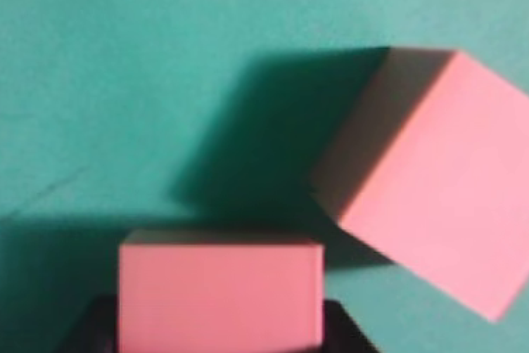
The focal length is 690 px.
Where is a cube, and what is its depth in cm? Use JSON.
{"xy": [448, 170], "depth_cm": 9.9}
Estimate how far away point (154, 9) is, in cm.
12.2
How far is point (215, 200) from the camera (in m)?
0.128
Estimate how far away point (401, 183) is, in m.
0.099
